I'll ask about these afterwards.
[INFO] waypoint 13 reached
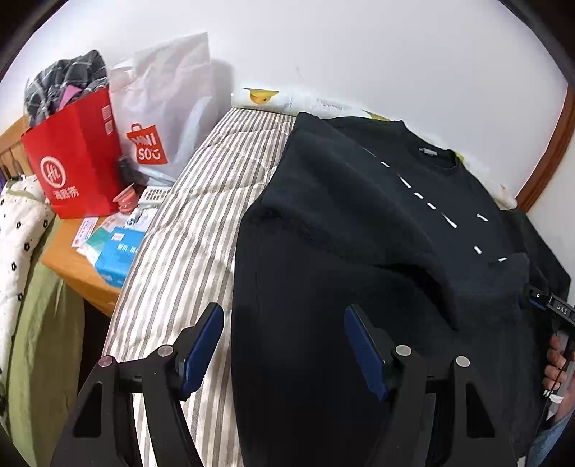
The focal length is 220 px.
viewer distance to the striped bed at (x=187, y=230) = 0.19 meters
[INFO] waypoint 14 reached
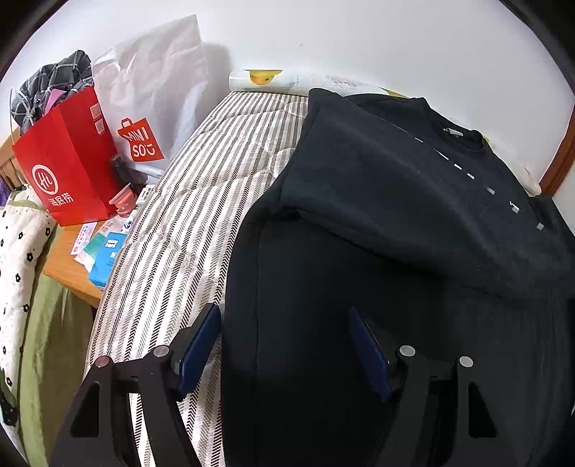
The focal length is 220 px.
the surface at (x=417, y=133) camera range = 0.26 meters
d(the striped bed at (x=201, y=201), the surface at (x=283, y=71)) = 0.30 meters
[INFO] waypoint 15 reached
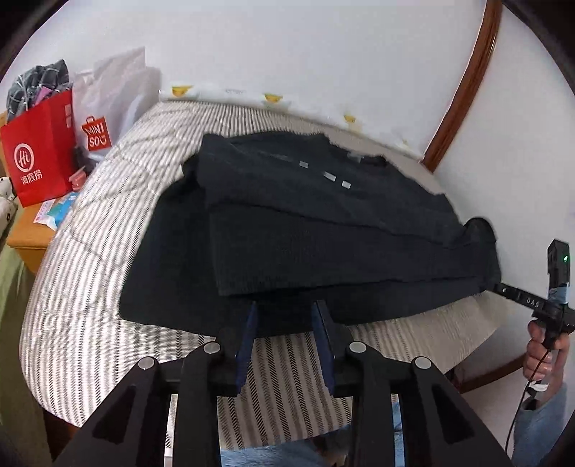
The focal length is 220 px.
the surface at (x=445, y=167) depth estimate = 0.68 meters
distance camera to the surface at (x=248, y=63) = 0.43 meters
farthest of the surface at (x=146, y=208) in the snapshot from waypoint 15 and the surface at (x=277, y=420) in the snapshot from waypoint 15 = The surface at (x=146, y=208) in the snapshot from waypoint 15
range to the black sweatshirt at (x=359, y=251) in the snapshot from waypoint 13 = 0.19 meters
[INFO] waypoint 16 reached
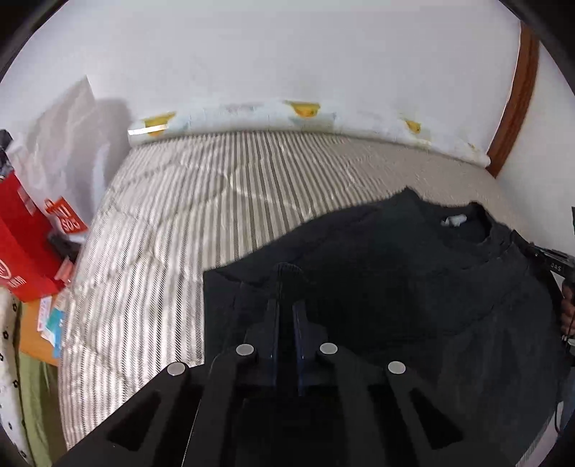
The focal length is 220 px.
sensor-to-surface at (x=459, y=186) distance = 0.30 meters
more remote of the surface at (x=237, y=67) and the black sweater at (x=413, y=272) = The surface at (x=237, y=67)
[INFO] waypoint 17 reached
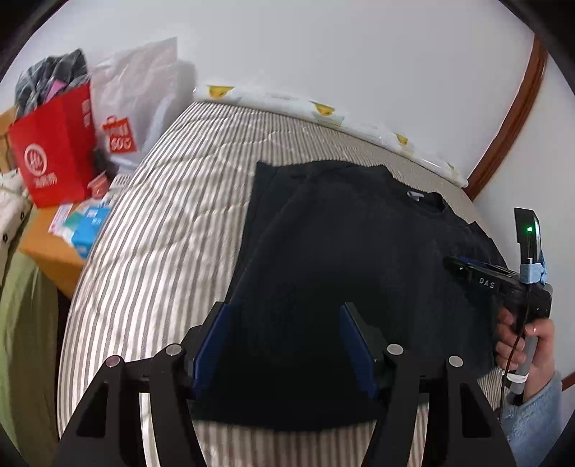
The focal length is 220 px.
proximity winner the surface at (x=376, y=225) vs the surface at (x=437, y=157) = The surface at (x=376, y=225)
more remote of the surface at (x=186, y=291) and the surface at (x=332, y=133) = The surface at (x=332, y=133)
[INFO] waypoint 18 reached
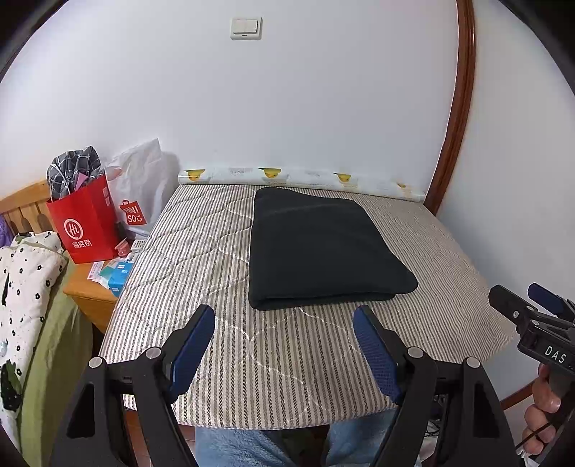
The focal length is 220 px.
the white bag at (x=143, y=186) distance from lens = 0.55 meters
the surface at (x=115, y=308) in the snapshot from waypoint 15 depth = 0.12 meters
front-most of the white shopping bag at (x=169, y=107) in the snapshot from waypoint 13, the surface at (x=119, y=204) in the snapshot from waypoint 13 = The white shopping bag at (x=169, y=107) in the snapshot from waypoint 13
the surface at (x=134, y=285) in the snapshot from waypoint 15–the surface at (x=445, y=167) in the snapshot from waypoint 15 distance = 1.01 meters
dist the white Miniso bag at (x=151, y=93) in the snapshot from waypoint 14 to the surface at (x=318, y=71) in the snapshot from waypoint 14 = 0.29 meters
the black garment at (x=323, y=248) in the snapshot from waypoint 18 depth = 0.37 meters
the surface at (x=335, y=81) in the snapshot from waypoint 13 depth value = 0.35 meters
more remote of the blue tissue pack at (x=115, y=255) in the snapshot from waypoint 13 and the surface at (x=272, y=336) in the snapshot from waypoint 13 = The blue tissue pack at (x=115, y=255) in the snapshot from waypoint 13
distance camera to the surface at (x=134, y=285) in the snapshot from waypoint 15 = 0.13 meters
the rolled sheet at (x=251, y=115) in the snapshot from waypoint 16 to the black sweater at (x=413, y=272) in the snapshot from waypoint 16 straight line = 0.31 meters
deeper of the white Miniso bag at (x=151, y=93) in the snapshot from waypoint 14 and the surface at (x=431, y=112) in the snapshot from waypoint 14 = The surface at (x=431, y=112) in the snapshot from waypoint 14
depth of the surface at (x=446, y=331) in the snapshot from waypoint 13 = 0.16 meters
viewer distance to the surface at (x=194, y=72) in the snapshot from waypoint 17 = 0.36 meters
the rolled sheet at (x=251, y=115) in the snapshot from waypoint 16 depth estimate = 0.30 meters
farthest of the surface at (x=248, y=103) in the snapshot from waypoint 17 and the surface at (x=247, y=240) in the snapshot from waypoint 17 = The surface at (x=248, y=103) in the snapshot from waypoint 17
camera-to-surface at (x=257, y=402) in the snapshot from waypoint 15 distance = 0.12 meters
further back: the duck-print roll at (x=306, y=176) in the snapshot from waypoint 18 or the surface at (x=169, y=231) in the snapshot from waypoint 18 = The duck-print roll at (x=306, y=176) in the snapshot from waypoint 18
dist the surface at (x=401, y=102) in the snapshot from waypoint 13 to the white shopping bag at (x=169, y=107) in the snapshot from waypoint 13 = 0.47 meters
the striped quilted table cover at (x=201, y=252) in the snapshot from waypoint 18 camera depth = 0.43 meters
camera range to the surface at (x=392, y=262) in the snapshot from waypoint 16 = 0.17 meters
